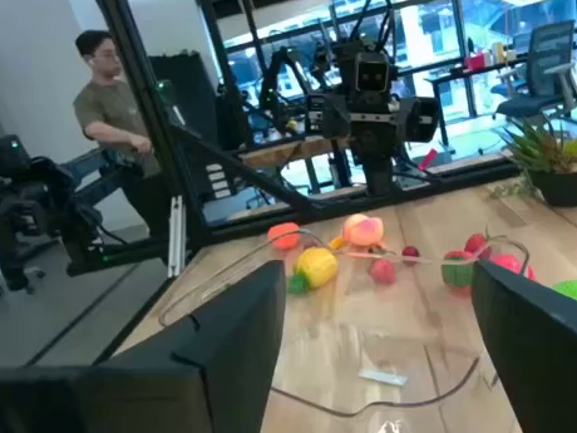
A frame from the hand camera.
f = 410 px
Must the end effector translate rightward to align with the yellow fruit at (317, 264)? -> No
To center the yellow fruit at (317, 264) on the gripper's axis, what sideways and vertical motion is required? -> Left: 5.1cm; down: 18.7cm
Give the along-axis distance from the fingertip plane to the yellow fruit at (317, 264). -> 35.6cm
